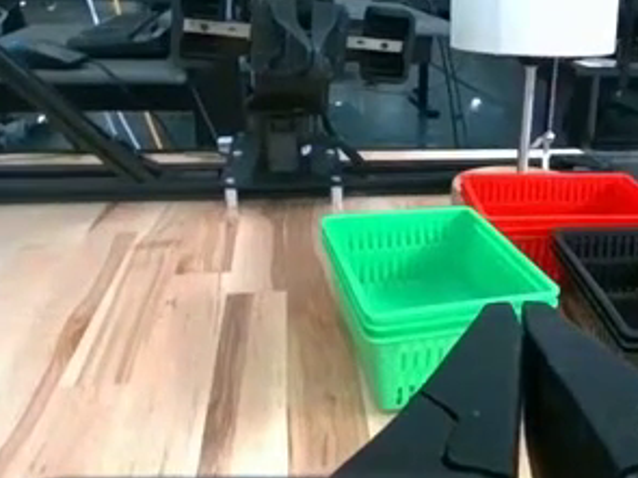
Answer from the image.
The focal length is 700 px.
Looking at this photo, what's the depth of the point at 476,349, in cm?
8.4
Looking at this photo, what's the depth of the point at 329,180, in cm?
74.7
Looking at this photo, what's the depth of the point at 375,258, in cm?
50.6
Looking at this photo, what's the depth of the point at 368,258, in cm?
50.6
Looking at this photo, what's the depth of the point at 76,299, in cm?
55.2
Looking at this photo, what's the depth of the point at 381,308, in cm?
49.0
